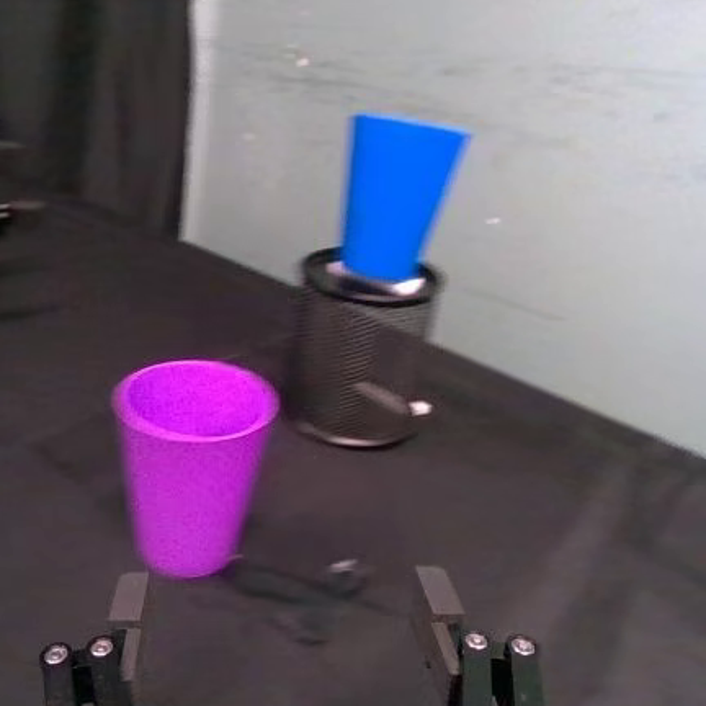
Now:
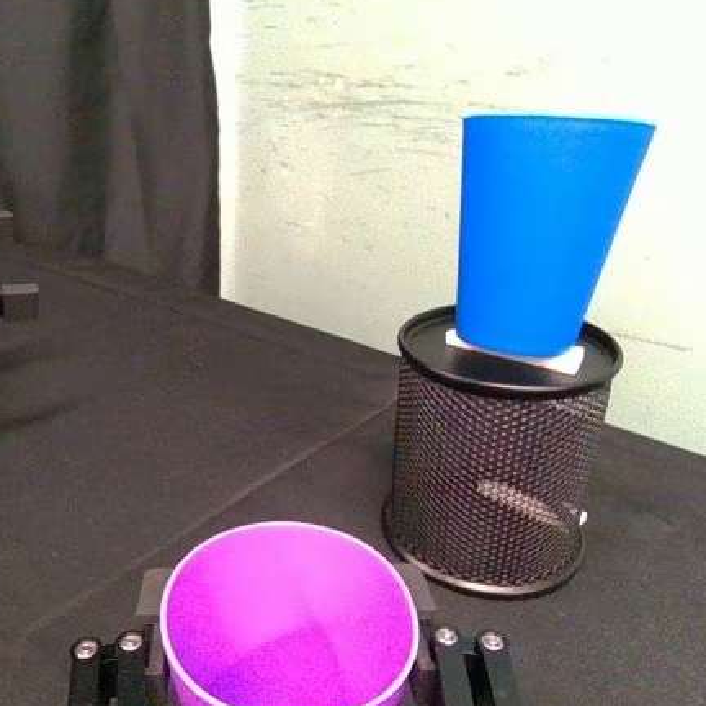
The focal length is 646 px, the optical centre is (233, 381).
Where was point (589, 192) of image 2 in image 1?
[423, 172]
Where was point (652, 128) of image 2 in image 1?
[468, 136]
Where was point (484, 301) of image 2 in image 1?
[359, 241]
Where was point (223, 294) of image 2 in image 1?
[184, 236]
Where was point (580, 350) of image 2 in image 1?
[418, 280]
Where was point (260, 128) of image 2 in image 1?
[230, 93]
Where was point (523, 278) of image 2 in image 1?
[381, 226]
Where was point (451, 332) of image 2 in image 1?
[339, 263]
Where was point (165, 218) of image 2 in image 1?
[137, 165]
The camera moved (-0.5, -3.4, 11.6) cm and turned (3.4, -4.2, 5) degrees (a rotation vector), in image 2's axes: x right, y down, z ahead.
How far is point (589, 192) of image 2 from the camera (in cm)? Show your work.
Match in image 1: (423, 172)
Lens distortion: small
Corrected for the turn = (423, 172) rotated by (-3.4, 4.2, -5) degrees = (454, 191)
Parallax in x = 454 - 589 = -135 px
Pixels from centre = 454 - 233 = 221 px
Depth = (focal length * move right - pixels from centre * move ahead) / parallax = (646 * (-0.5) - 221 * 11.6) / (-135) = (-323 - 2563.6) / (-135) = -2886.6 / (-135) = 21.4 cm
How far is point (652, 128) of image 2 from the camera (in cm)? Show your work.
Match in image 1: (468, 136)
Lens distortion: small
Corrected for the turn = (468, 136) rotated by (-3.4, 4.2, -5) degrees = (496, 151)
Parallax in x = 496 - 652 = -156 px
Pixels from centre = 496 - 233 = 263 px
Depth = (focal length * move right - pixels from centre * move ahead) / parallax = (646 * (-0.5) - 263 * 11.6) / (-156) = (-323 - 3050.8) / (-156) = -3373.8 / (-156) = 21.6 cm
